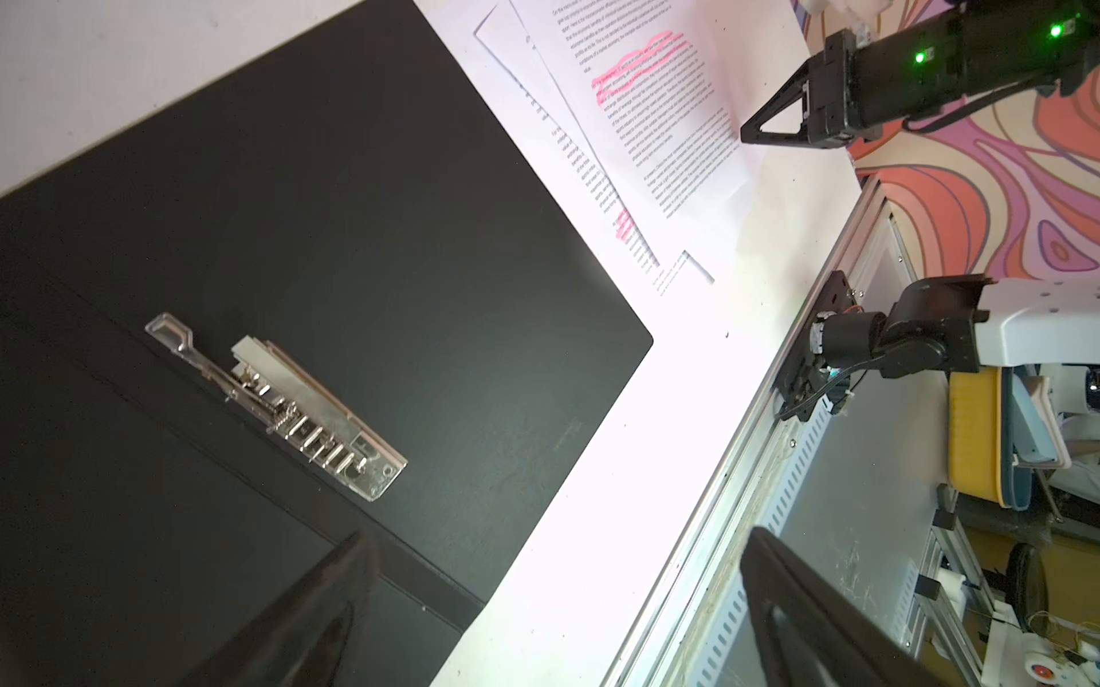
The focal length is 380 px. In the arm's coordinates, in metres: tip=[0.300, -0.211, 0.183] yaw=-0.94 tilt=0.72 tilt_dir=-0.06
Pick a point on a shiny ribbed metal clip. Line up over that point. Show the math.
Shiny ribbed metal clip: at (299, 411)
Going straight down, the gripper lands at: (417, 443)
Offset right in the image ≈ -0.062 m
Offset up in the image ≈ 0.022 m
Image right, in the arm's axes = (cos(yaw), sin(yaw)) = (cos(-0.94), sin(-0.94)) = (0.590, -0.808)
Image up, in the arm's axes = (-sin(yaw), cos(yaw)) = (0.808, 0.590)
Move = offset right * image right + offset up * image up = -0.062 * (0.590, -0.808) + 0.022 * (0.808, 0.590) = (-0.019, 0.063) m
New position = tip + move = (0.300, -0.211) + (-0.019, 0.063) = (0.281, -0.148) m
Length of the move = sqrt((-0.019)^2 + 0.063^2) = 0.066 m
Lined up already (within 0.02 m)? 0.066 >= 0.02, so no
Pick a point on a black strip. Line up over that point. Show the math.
Black strip: at (146, 378)
Going straight down, the gripper lands at: (417, 443)
Offset right in the image ≈ -0.124 m
Offset up in the image ≈ 0.039 m
Image right, in the arm's axes = (cos(yaw), sin(yaw)) = (cos(-0.94), sin(-0.94)) = (0.590, -0.808)
Image up, in the arm's axes = (-sin(yaw), cos(yaw)) = (0.808, 0.590)
Move = offset right * image right + offset up * image up = -0.124 * (0.590, -0.808) + 0.039 * (0.808, 0.590) = (-0.042, 0.123) m
New position = tip + move = (0.300, -0.211) + (-0.042, 0.123) = (0.258, -0.088) m
Length of the move = sqrt((-0.042)^2 + 0.123^2) = 0.130 m
Lined up already (within 0.02 m)? 0.130 >= 0.02, so no
